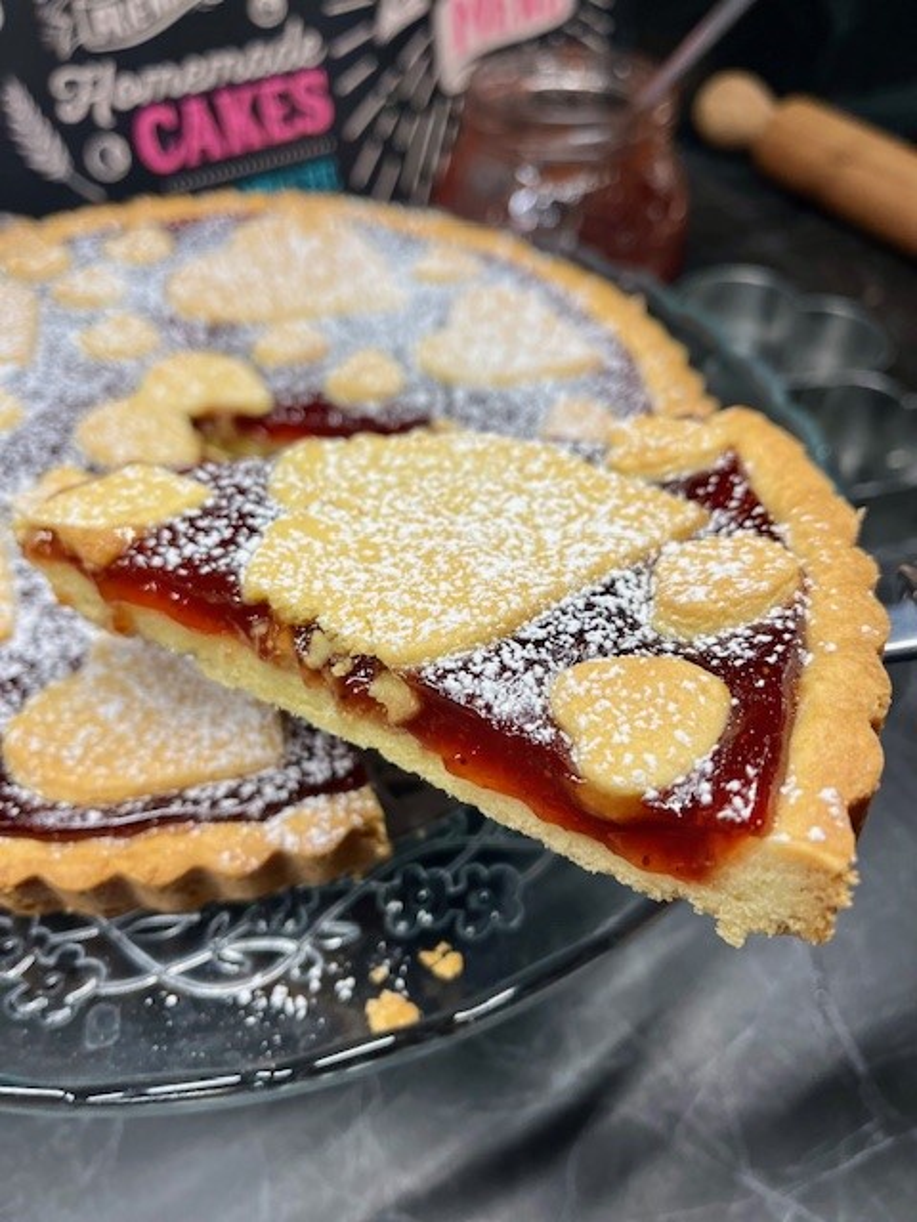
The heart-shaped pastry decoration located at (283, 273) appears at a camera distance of 40 cm.
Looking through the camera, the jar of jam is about 43 cm away.
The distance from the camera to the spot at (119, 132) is 43 cm.
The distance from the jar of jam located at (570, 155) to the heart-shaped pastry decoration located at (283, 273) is 8 cm.
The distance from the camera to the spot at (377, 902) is 30 cm.
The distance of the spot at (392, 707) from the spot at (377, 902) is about 4 cm.
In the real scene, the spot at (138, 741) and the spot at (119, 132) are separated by 20 cm, point to point.
